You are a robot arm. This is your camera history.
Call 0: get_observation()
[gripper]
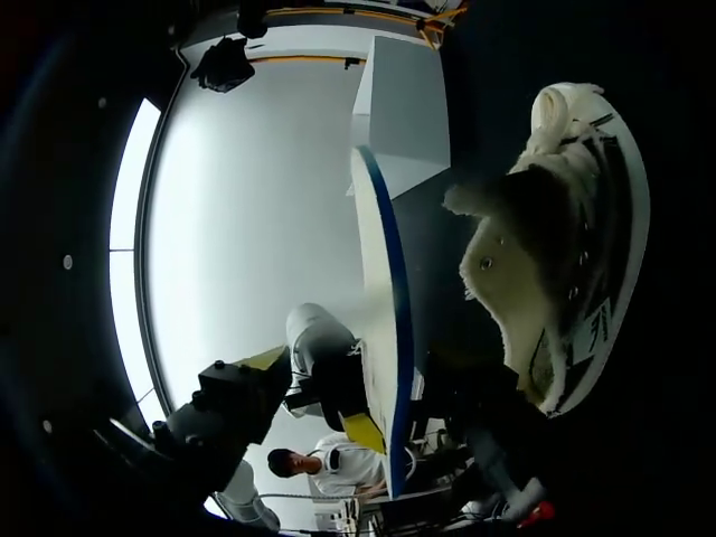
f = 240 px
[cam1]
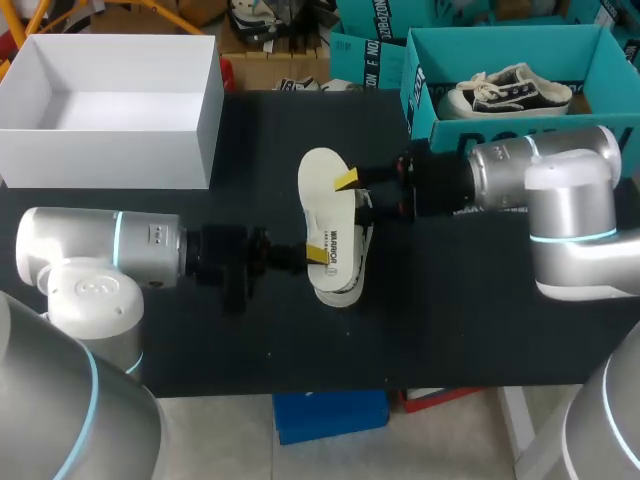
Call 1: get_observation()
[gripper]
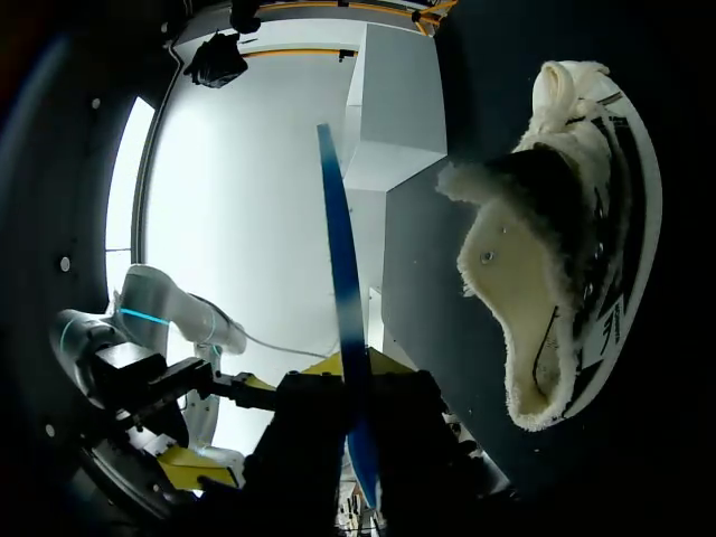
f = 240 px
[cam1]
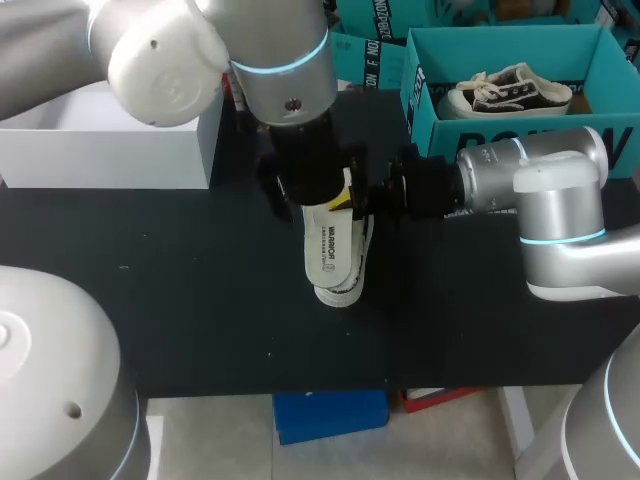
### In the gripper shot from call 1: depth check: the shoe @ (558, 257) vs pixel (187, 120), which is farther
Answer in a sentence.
Of the pair the shoe @ (558, 257) and pixel (187, 120), the one farther out is pixel (187, 120).

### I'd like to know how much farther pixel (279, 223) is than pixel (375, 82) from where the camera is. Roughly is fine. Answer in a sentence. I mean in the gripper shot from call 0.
Seen from the camera, pixel (279, 223) lies further off than pixel (375, 82) by about 4 ft.

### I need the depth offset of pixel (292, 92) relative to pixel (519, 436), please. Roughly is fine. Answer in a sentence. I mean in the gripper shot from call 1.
The front-to-back separation from pixel (519, 436) back to pixel (292, 92) is 4 ft.

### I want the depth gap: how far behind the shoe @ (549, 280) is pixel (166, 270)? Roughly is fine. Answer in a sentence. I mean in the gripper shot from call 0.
Taking the shoe @ (549, 280) as the reference, pixel (166, 270) is farther away by 4 ft.

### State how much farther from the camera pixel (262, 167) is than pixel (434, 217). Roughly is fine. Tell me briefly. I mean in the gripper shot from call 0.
The extra depth of pixel (262, 167) over pixel (434, 217) is 3 ft.

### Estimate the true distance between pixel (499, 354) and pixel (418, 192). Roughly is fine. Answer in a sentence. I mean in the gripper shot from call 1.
Pixel (418, 192) lies at a distance from pixel (499, 354) of about 1 ft.

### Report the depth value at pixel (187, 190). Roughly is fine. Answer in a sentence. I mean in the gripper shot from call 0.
From the look of it, pixel (187, 190) is 4 ft from the camera.

